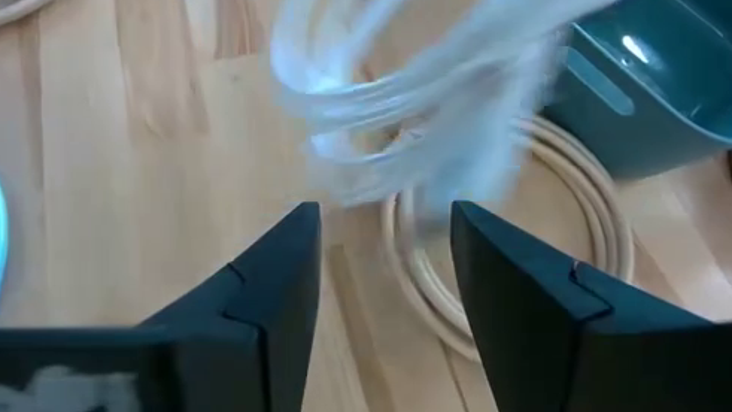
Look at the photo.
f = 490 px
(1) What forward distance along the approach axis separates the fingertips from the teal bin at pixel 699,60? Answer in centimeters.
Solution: 25.1 cm
